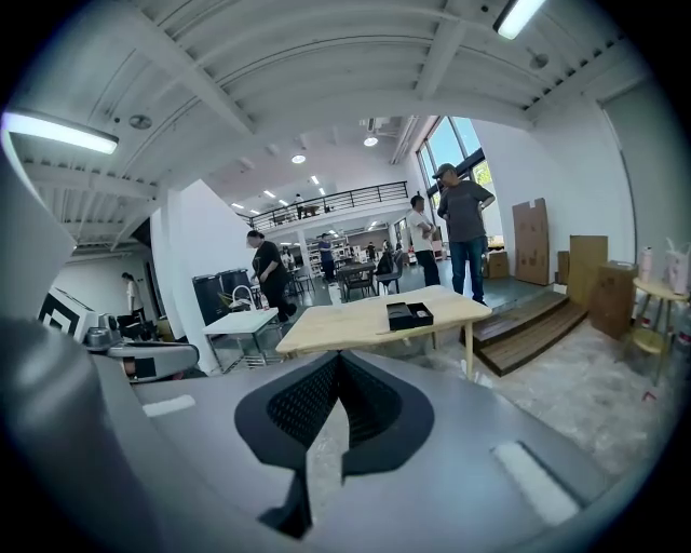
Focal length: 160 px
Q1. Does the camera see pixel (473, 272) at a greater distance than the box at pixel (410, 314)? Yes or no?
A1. yes

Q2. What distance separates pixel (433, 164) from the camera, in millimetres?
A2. Maybe 4380 mm.

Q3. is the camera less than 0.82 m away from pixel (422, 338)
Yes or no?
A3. no

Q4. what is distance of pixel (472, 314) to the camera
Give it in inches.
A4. Estimated at 32.0 in.

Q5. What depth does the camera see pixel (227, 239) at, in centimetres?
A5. About 339.3 cm from the camera.

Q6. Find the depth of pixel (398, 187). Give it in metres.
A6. 6.290 m.

